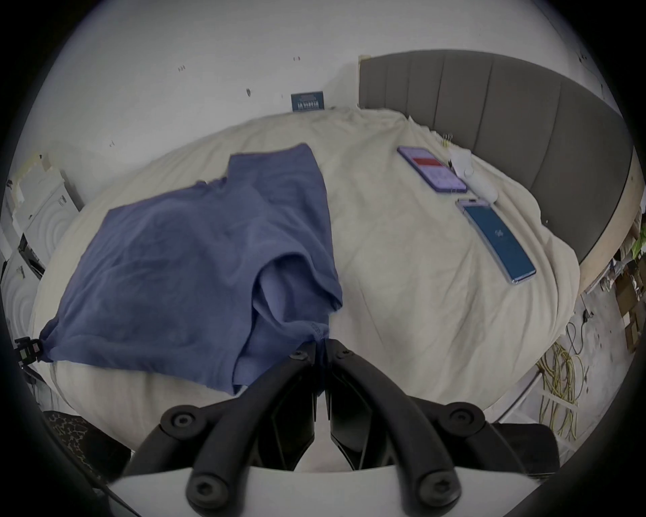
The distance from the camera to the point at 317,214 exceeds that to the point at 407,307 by 60 mm.
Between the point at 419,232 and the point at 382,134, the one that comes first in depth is the point at 419,232.
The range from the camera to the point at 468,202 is 229 mm.
